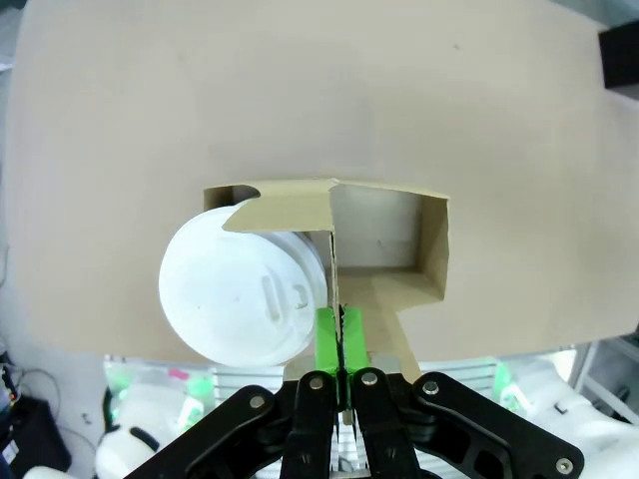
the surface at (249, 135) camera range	43.7cm
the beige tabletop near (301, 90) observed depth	43.0cm
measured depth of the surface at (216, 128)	43.3cm
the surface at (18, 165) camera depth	41.7cm
